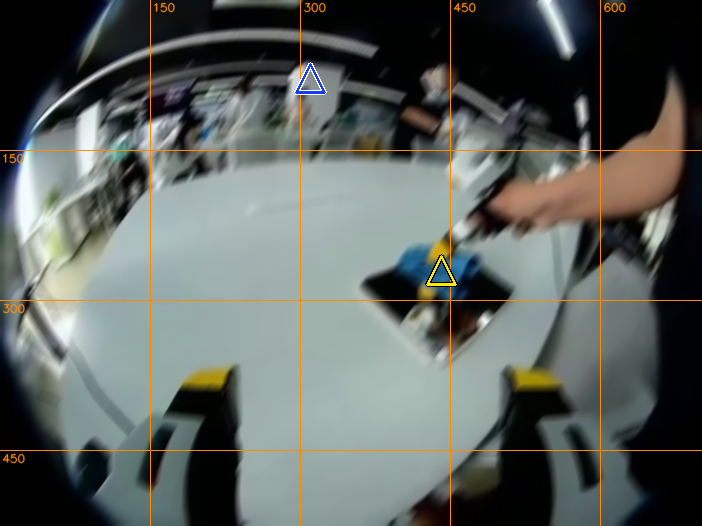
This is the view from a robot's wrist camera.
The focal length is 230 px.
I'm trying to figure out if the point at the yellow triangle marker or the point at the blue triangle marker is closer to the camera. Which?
the point at the yellow triangle marker

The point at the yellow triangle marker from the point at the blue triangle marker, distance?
~244.7 inches

